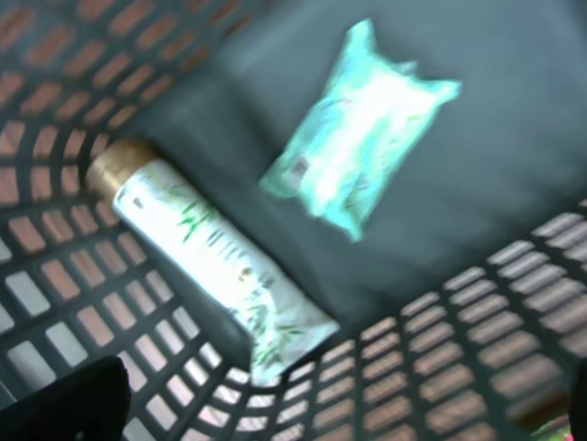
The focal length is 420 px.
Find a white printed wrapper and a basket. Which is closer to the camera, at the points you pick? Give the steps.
White printed wrapper: at (158, 204), depth ≈ 28.9 cm
Basket: at (582, 258), depth ≈ 23.6 cm
Comparison: 23.6 < 28.9
Closer: basket
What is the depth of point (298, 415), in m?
0.28
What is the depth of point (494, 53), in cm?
29.3
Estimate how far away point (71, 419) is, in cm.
7.9
